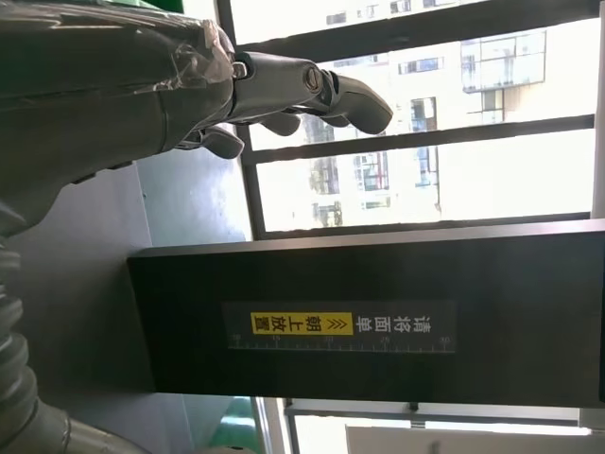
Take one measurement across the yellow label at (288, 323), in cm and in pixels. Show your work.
Real span ~ 9.3 cm
Opposite edges: (251, 323), (353, 323)
Span in pixels = 353 - 251 = 102 px
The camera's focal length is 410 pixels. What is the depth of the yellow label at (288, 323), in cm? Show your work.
Depth = focal length * real span / span in pixels = 410 * 9.3 / 102 = 37.4 cm
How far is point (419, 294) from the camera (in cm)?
33.9
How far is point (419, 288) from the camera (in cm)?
33.8
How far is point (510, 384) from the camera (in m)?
0.337
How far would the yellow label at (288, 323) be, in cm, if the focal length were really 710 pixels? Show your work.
Depth = focal length * real span / span in pixels = 710 * 9.3 / 102 = 64.7 cm
